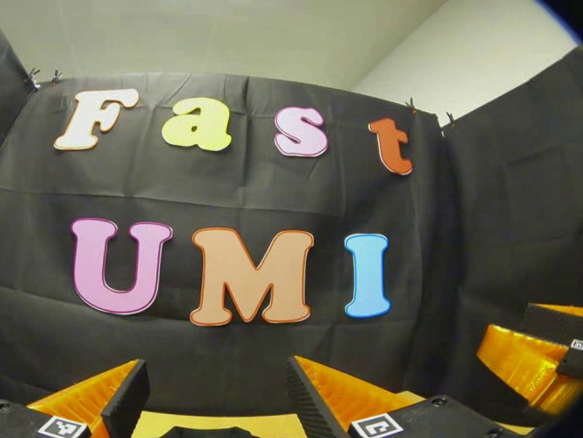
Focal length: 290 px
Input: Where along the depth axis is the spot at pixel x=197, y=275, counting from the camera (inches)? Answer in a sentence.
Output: Measured from the camera, the spot at pixel x=197, y=275 is 26.9 in away.
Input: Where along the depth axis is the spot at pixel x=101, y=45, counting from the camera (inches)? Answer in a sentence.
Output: Measured from the camera, the spot at pixel x=101, y=45 is 57.8 in away.
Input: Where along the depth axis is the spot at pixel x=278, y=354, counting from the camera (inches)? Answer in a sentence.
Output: Measured from the camera, the spot at pixel x=278, y=354 is 26.7 in away.
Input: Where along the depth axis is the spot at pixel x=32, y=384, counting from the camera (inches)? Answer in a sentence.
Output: Measured from the camera, the spot at pixel x=32, y=384 is 16.1 in away.
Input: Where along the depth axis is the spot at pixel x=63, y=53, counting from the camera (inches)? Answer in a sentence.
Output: Measured from the camera, the spot at pixel x=63, y=53 is 54.6 in away.
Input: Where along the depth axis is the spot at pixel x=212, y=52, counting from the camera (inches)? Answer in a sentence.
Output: Measured from the camera, the spot at pixel x=212, y=52 is 71.7 in away.
